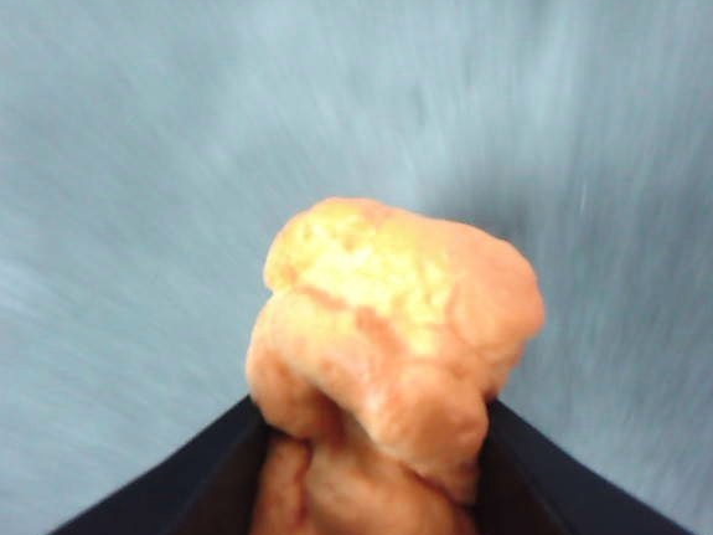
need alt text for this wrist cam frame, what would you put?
A lumpy orange object held between two dark gripper fingers over a blurred blue-grey background.

Along the viewing direction, how far away is the point at (73, 104)? Reply in plain English.
The scene depth at the point at (73, 104) is 22.4 centimeters.

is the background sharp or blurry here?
Blurry and streaky

What margin of depth does the point at (17, 212) have over the point at (536, 313)? Reply in plain English.
Along the viewing axis, the point at (17, 212) lies beyond the point at (536, 313) by 12.5 centimeters.

Depth reading at the point at (393, 340)? Reply in plain English.
The estimated depth of the point at (393, 340) from the camera is 8.8 centimeters.

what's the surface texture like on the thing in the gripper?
It's lumpy and uneven, with folds and creases.

